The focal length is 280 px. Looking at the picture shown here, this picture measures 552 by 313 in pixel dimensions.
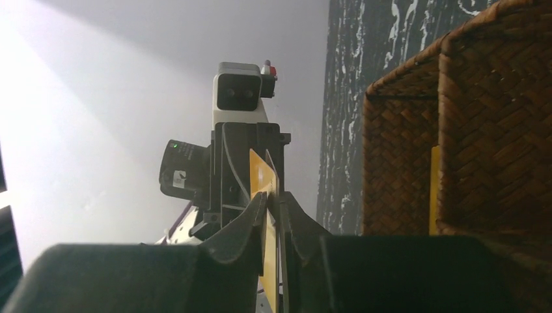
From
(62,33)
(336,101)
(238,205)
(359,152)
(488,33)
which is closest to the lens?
(488,33)

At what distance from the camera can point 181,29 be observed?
29.78 inches

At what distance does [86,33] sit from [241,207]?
0.79 metres

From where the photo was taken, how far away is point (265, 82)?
10.95 inches

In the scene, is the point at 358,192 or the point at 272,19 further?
the point at 272,19

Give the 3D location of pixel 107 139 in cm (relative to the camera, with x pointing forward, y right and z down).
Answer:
(81.8, -49.3, -5.9)

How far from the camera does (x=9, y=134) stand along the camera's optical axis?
805 mm

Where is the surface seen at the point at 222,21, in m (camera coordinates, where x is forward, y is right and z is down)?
(0.756, -0.146, -0.370)

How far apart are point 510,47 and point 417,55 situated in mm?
42

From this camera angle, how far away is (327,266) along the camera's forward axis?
3.5 cm

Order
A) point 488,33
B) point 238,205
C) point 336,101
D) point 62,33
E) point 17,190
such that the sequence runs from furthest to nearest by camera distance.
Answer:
1. point 17,190
2. point 62,33
3. point 336,101
4. point 238,205
5. point 488,33

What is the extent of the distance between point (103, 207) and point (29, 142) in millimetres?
276

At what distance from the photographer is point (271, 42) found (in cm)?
77.3

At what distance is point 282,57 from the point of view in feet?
2.57

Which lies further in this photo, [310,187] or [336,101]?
[310,187]

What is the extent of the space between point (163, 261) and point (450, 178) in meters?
0.14

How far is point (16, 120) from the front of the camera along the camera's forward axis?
0.80m

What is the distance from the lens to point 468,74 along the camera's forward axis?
0.454ft

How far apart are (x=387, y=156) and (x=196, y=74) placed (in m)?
0.67

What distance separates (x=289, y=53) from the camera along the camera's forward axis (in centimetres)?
78.2

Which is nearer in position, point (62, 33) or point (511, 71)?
point (511, 71)

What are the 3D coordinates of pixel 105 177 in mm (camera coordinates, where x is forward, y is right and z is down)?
(846, -516, 55)

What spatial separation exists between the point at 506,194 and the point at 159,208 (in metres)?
0.89
